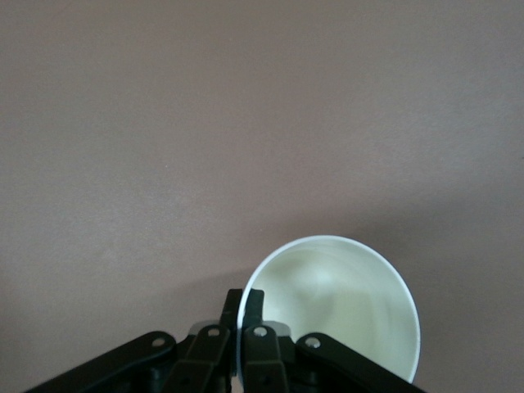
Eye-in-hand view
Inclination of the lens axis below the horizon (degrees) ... 85
